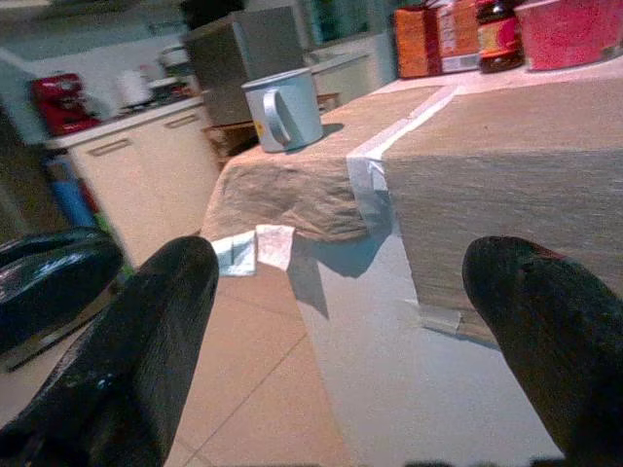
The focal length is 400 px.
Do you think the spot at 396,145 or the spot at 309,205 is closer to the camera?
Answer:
the spot at 396,145
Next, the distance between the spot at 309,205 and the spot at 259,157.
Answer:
9.2cm
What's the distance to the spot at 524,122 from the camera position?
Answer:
33.5cm
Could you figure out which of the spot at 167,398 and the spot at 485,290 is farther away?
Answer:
the spot at 485,290
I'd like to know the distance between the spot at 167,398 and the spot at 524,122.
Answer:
35.8cm
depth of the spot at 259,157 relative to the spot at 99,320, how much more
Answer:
39.9cm
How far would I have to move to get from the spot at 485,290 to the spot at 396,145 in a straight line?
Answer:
29.2cm
